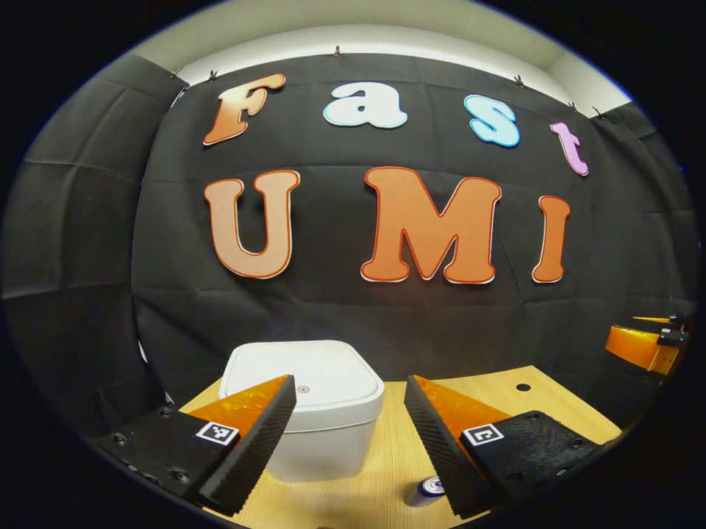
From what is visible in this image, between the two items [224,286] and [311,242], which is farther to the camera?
[224,286]

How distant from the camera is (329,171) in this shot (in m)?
0.543

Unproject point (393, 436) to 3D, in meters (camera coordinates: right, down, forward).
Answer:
(0.103, 0.485, 0.423)

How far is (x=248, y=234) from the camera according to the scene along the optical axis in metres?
0.596

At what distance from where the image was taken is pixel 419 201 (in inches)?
20.84

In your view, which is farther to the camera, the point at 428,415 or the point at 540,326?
the point at 540,326

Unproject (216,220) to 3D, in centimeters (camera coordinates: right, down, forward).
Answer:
(-39.9, -15.0, 59.3)

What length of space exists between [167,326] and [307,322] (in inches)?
21.41

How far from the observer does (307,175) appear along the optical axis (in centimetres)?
54.8

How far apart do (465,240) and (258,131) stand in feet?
2.257

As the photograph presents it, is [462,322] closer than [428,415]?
No

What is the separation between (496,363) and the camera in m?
0.652

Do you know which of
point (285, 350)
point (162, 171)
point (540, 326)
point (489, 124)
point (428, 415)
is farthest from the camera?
point (540, 326)

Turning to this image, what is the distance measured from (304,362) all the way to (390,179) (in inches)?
19.00

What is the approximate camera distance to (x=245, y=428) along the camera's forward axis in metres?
0.070

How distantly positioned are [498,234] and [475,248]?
3.36 inches

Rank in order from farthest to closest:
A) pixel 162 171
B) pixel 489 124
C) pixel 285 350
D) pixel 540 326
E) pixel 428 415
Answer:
pixel 540 326
pixel 162 171
pixel 489 124
pixel 285 350
pixel 428 415

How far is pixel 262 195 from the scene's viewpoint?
560mm

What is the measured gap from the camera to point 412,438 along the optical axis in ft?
1.340

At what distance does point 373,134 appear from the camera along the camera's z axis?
52.9 centimetres

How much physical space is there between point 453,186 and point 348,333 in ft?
1.751

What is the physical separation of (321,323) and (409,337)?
0.259 m

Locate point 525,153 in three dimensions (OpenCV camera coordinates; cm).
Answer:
(51.0, -37.6, 47.0)
